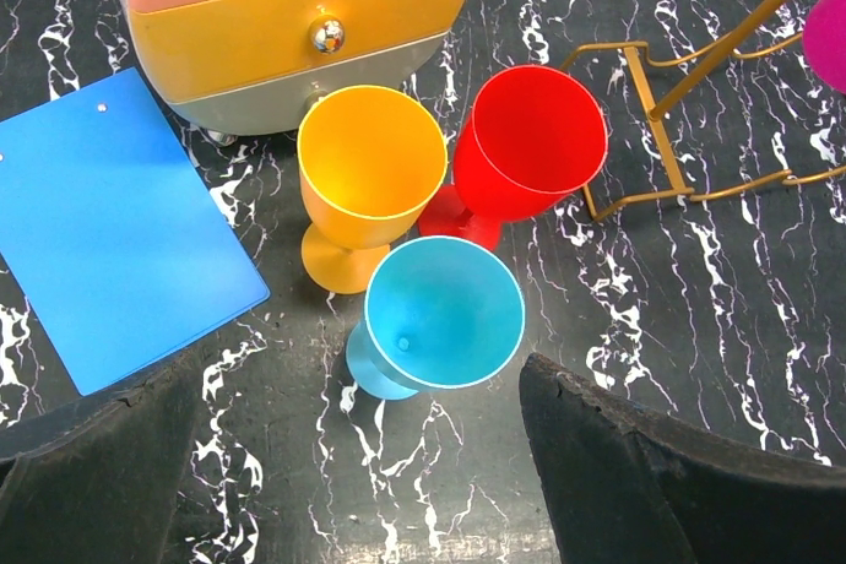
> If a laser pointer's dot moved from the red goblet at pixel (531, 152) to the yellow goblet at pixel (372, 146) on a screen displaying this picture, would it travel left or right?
left
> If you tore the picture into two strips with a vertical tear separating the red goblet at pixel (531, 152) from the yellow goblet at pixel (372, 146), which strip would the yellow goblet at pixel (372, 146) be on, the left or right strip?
left
